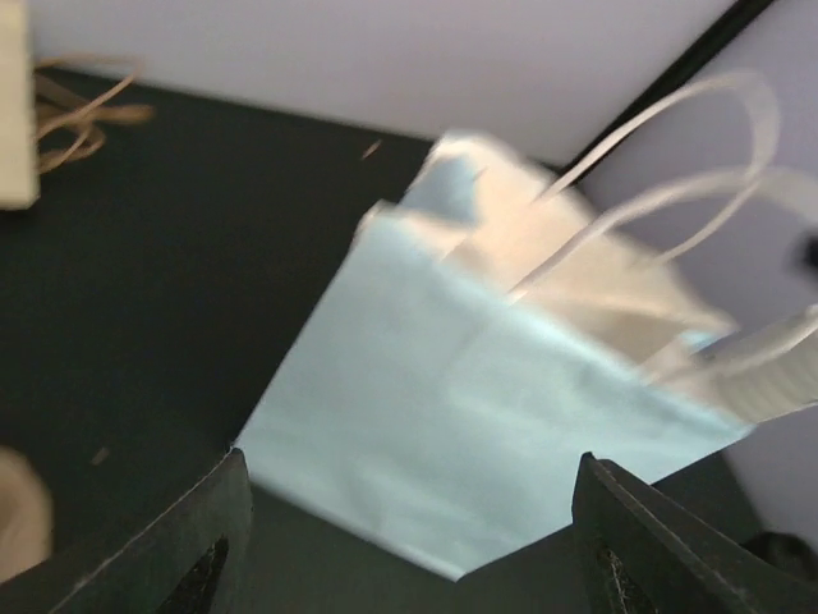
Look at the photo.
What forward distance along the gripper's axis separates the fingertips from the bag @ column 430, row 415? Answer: I'd say 14.2 cm.
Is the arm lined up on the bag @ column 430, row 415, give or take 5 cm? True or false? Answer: False.
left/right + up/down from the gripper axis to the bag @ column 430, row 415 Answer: The gripper should go 0.8 cm to the right and 9.2 cm down.
